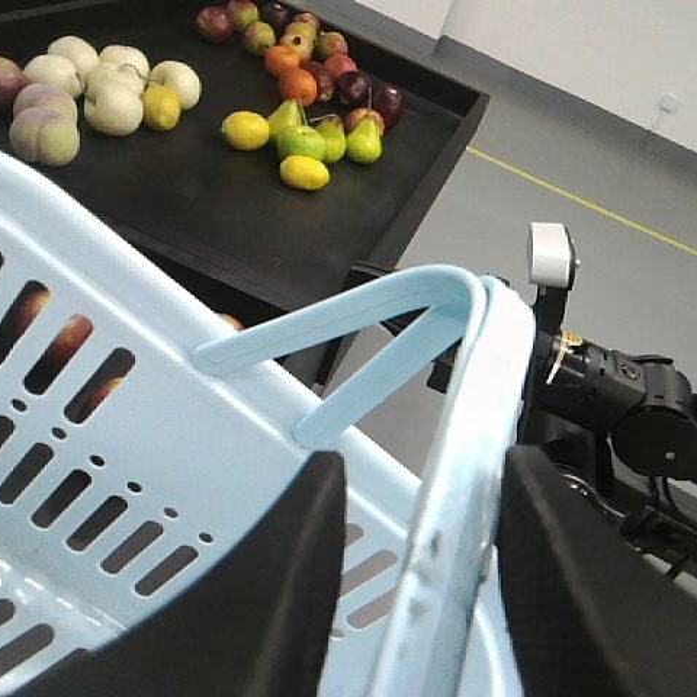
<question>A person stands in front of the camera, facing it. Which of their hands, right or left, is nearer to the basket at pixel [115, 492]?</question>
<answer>right</answer>
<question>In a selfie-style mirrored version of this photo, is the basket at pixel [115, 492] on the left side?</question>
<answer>no</answer>
